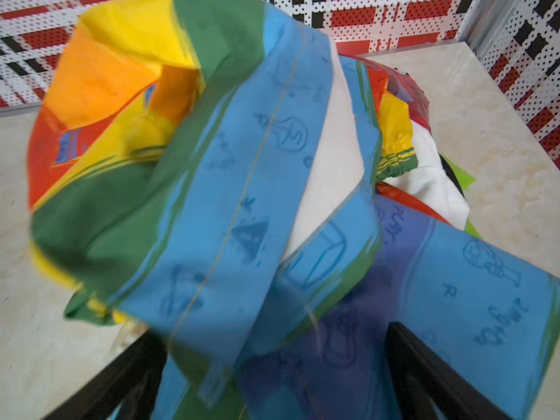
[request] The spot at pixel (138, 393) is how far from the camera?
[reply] 82 millimetres
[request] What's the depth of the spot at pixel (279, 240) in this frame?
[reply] 85 millimetres
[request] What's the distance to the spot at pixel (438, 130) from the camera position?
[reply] 306 millimetres
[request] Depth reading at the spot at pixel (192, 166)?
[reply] 85 millimetres
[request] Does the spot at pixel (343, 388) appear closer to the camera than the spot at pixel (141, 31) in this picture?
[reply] yes
